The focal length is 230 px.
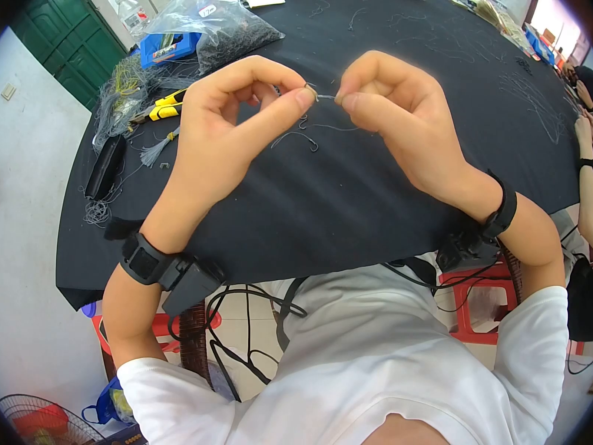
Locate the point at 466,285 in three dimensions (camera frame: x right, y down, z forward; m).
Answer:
(0.680, 0.250, 0.689)

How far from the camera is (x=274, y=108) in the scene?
109mm

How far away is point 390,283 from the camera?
320mm

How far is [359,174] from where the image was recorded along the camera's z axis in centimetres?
21.7

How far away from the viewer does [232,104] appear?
14.3 centimetres

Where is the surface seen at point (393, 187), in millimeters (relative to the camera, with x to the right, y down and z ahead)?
(96, -35, 209)

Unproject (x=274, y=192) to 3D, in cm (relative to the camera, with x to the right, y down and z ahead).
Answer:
(-2.1, -3.0, 21.9)

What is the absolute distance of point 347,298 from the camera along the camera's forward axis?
1.033 feet

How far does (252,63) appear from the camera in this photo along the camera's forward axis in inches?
4.08

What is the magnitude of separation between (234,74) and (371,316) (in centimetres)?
31.4

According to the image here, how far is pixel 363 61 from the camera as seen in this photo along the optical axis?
11.0cm

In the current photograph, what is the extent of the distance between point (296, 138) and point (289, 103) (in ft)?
0.42

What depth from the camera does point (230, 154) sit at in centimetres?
11.4

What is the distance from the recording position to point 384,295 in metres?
0.31
